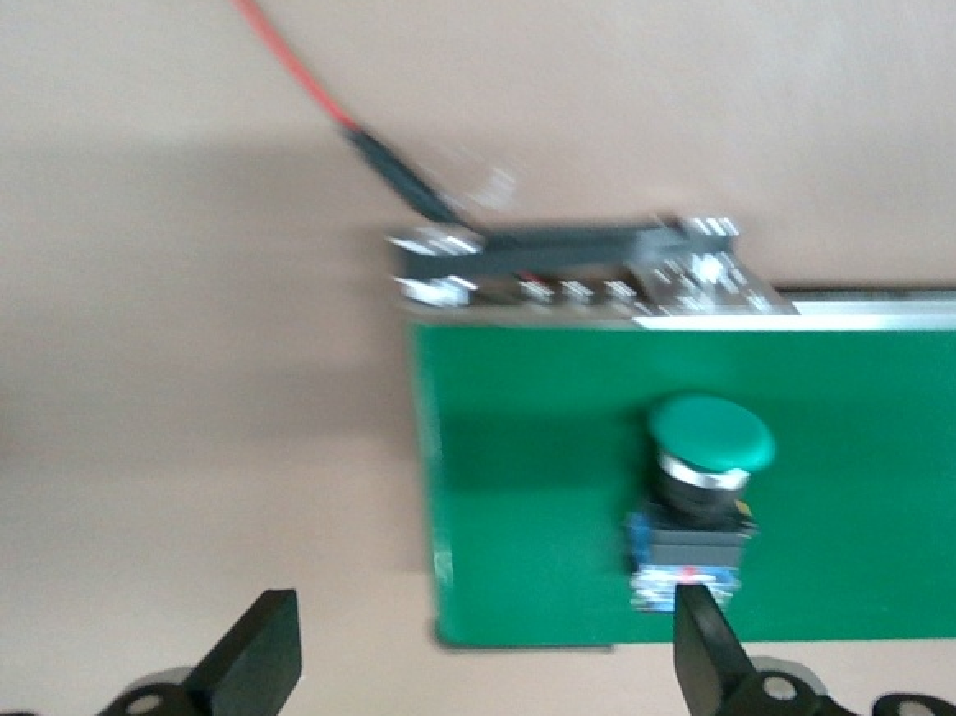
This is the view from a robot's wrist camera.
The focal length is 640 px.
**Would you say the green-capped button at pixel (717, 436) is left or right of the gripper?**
Right

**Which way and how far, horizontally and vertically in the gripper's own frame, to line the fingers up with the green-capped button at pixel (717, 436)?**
7.4 centimeters to the right, 3.1 centimeters up

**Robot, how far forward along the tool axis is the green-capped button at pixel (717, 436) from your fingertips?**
5.7 centimeters

